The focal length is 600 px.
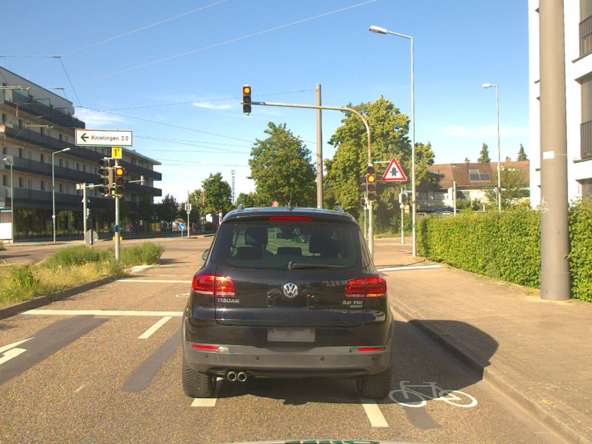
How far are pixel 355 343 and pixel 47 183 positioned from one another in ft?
230

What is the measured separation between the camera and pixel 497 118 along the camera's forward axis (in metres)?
31.5

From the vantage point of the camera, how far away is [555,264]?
423 inches

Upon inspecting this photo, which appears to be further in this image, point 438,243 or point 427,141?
point 427,141

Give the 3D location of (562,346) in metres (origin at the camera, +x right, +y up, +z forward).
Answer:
(3.08, -1.37, 6.89)

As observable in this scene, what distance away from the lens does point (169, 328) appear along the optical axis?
339 inches

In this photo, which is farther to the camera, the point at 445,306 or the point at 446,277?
the point at 446,277

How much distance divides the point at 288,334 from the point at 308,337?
0.18 meters

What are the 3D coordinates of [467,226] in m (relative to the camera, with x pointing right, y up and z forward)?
(4.89, -0.11, 16.98)

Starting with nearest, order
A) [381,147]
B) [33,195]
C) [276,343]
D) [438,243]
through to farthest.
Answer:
1. [276,343]
2. [438,243]
3. [381,147]
4. [33,195]

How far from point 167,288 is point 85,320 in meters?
4.67

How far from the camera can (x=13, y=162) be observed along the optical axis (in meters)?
60.6

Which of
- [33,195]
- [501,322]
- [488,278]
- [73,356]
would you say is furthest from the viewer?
[33,195]

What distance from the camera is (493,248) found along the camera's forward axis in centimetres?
1466

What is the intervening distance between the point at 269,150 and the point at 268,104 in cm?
4882

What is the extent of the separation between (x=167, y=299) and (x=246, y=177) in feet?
191

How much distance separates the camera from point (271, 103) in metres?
19.5

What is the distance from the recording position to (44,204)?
209 ft

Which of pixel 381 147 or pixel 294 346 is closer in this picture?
pixel 294 346

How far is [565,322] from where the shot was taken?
327 inches

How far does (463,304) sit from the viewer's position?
10.5 metres

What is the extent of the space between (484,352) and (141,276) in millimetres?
12196

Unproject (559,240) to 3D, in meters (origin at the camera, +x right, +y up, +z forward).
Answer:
(4.74, -0.31, 10.69)
